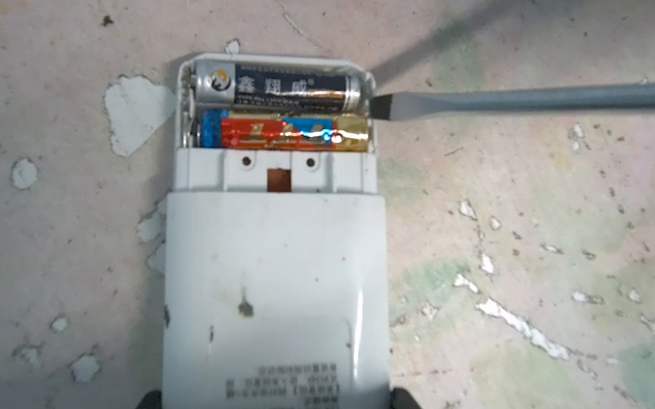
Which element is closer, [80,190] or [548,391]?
[80,190]

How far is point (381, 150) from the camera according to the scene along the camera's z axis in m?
0.119

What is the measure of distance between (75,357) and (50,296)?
0.051 ft

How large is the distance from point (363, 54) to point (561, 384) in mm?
110

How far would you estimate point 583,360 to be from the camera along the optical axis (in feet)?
0.440

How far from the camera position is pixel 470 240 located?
125 mm

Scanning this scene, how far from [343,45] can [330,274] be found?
0.213 feet

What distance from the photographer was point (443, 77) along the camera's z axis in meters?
0.126

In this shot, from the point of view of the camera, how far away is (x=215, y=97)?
95mm

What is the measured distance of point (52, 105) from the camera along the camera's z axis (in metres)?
0.092

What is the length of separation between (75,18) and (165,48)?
2.5cm

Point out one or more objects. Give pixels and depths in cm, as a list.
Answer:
- white rectangular plastic remote control (275, 283): 8.9 cm

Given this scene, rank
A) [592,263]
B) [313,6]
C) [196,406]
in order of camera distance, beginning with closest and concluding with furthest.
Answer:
[196,406], [313,6], [592,263]

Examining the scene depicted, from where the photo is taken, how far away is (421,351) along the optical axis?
11.9cm

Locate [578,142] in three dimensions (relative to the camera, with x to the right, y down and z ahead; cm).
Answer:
(8.0, -1.9, 13.9)

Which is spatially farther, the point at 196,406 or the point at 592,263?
the point at 592,263

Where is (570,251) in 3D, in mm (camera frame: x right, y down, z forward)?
(74, 13, 135)

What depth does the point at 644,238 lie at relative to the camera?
14.4 cm
